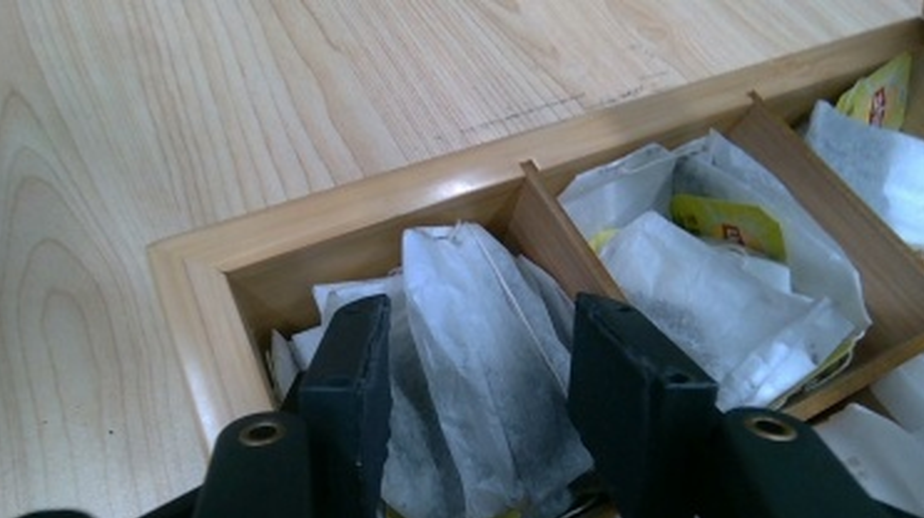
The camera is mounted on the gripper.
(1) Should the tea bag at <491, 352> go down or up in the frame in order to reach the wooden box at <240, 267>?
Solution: up
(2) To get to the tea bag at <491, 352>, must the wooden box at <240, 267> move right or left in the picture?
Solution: right
